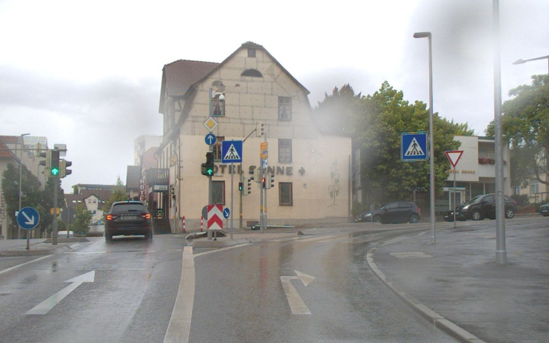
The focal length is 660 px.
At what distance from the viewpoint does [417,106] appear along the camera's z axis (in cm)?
5300

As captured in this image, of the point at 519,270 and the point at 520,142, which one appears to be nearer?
the point at 519,270

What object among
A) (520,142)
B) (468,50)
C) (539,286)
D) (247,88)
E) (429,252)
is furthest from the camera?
(520,142)

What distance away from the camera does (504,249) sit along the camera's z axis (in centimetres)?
1653

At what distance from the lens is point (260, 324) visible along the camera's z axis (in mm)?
20895

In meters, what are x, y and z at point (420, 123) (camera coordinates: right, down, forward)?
(11.41, -3.59, 51.13)

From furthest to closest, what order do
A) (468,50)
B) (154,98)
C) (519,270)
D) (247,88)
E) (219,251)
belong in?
(247,88) > (154,98) > (468,50) > (219,251) > (519,270)

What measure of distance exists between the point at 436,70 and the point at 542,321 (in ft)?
42.1

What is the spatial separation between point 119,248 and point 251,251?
4.20m

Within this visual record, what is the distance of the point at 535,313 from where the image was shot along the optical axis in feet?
26.9

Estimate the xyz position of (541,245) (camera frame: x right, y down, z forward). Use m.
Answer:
(7.01, 1.86, 17.02)

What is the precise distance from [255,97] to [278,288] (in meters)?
28.4

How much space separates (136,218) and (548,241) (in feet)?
47.0

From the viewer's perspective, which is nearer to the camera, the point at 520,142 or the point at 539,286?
the point at 539,286

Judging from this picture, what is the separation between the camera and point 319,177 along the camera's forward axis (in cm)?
4890

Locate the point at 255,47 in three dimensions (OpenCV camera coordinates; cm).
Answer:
(-141, -862, 4816)

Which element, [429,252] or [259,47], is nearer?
[429,252]

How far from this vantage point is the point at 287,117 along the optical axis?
53.8 m

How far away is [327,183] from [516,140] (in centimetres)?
2097

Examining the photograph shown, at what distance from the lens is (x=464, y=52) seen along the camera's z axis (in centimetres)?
1920

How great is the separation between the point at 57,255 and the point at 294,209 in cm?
3146

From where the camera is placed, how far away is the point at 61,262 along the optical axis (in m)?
18.1

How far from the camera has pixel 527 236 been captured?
63.9 feet
